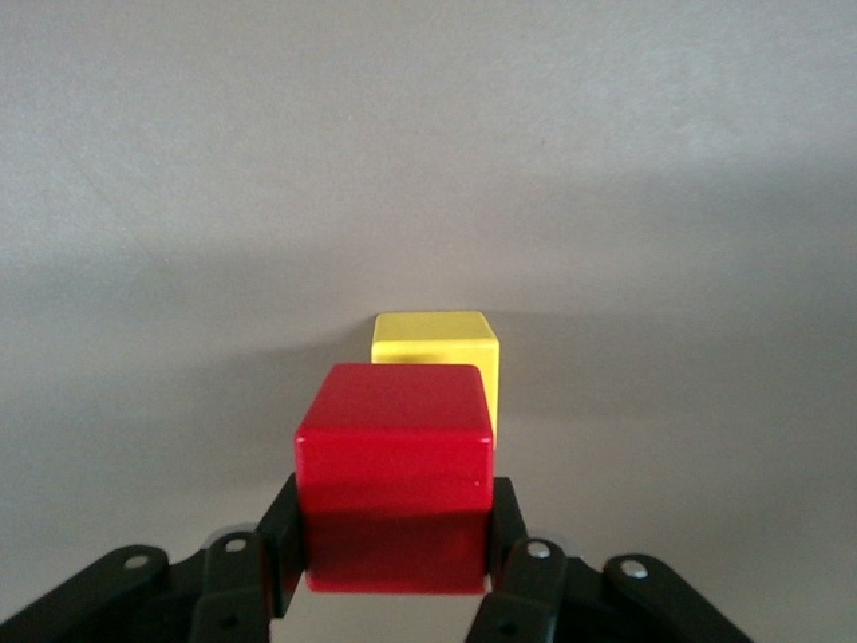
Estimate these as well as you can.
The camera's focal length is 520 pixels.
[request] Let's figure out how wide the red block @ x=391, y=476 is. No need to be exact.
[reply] Close to 5 cm.
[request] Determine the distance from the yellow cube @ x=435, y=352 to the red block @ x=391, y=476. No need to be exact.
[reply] Roughly 8 cm.
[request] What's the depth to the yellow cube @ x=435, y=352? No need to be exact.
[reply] Close to 21 cm.
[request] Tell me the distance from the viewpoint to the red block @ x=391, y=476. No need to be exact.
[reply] The camera is 13 cm from the red block @ x=391, y=476.
